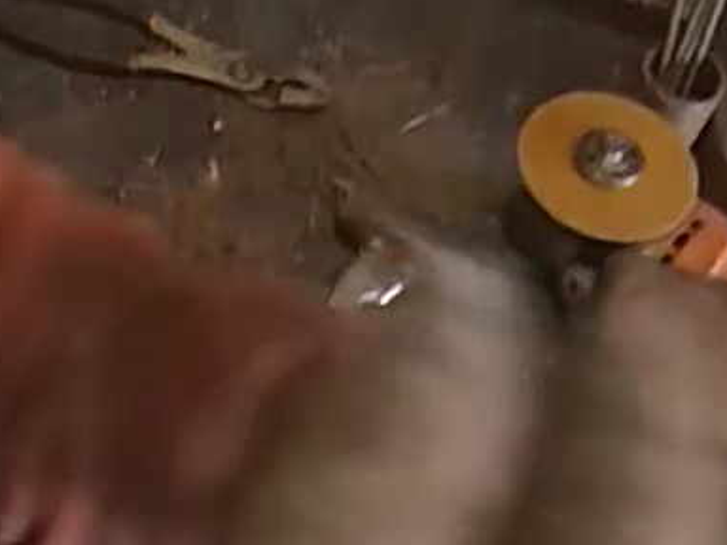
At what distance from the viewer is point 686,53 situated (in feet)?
1.784

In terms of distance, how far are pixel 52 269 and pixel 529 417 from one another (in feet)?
0.460

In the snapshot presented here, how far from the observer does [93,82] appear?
575 millimetres

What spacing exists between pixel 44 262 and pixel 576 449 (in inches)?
5.75

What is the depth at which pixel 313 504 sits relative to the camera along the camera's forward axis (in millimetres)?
125

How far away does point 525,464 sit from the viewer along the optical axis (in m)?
0.137

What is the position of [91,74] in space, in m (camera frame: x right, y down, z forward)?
(-0.146, -0.106, 0.573)

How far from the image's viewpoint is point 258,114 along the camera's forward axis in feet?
1.919

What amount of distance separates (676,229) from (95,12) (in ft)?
1.074

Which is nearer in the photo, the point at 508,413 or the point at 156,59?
the point at 508,413

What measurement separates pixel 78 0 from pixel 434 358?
509mm

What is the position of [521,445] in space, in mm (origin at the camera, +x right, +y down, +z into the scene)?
(19, 21, 137)

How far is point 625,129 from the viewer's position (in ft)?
1.623

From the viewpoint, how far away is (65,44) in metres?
0.572

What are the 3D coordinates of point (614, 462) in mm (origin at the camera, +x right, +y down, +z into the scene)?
(30, 23, 139)

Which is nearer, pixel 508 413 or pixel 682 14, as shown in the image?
pixel 508 413

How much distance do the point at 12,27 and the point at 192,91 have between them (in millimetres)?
110

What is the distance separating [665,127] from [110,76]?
0.283 meters

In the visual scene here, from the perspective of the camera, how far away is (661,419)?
0.144 meters

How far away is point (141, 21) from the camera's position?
0.590 metres
